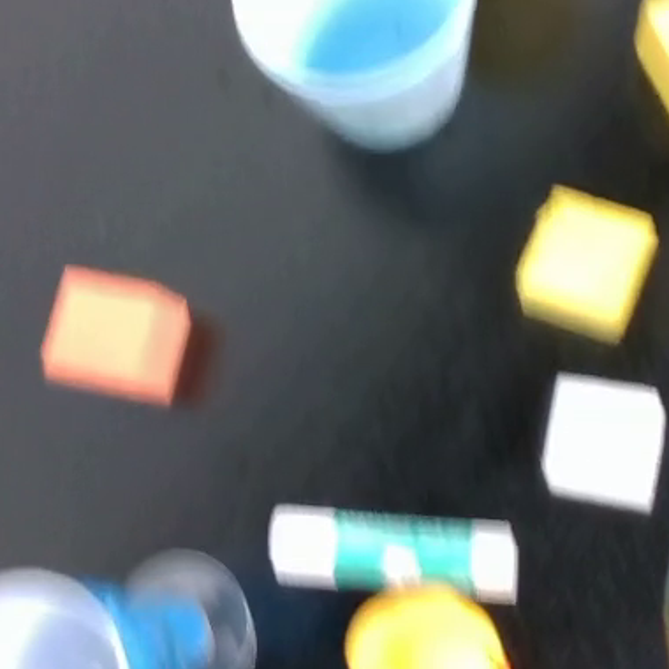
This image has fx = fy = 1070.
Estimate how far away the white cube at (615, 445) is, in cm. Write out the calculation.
Actual size ≈ 3.8 cm
Endpoints: (546, 433), (662, 453)
Apparent size = √((662 - 546)² + (453 - 433)²) = 118 px
Distance = focal length · actual size / apparent size = 1070 · 3.8 / 118 = 34.5 cm
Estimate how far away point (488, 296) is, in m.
0.41
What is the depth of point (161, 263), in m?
0.43
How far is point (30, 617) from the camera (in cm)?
27.4
